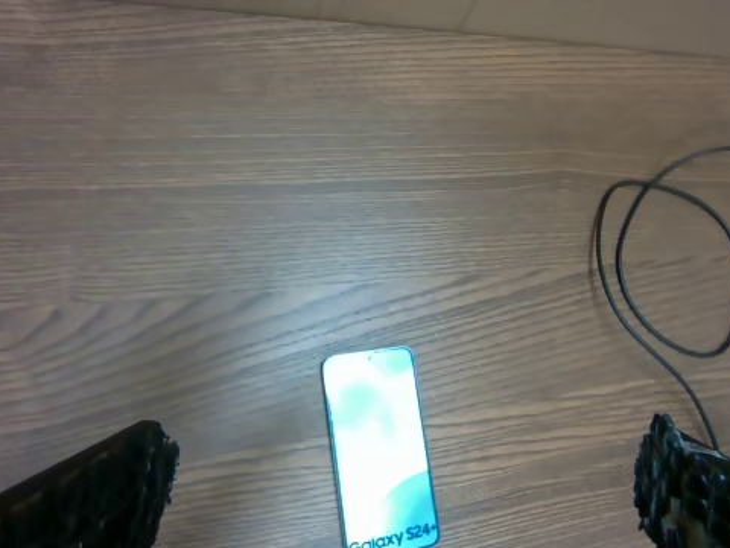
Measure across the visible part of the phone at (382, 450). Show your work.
Physical span ~ 7.3 cm
Edge pixels: (334, 457), (424, 445)
Apparent span = sqrt((424 - 334)**2 + (457 - 445)**2) = 91 px
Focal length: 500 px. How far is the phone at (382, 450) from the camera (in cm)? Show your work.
Distance = focal length * physical span / apparent span = 500 * 7.3 / 91 = 40.1 cm
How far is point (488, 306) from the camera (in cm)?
45.7
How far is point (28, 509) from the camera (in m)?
0.062
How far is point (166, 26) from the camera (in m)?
0.418
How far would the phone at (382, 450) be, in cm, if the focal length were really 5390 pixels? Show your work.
Distance = focal length * physical span / apparent span = 5390 * 7.3 / 91 = 432.4 cm
